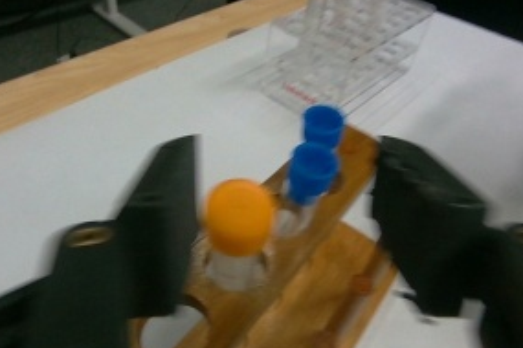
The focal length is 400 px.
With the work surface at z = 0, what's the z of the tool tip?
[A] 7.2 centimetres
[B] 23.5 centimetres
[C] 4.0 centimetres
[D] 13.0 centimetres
D
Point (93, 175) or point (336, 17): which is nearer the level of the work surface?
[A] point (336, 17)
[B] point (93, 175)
B
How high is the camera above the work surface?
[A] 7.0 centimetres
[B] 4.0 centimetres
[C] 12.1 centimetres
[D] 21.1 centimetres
D
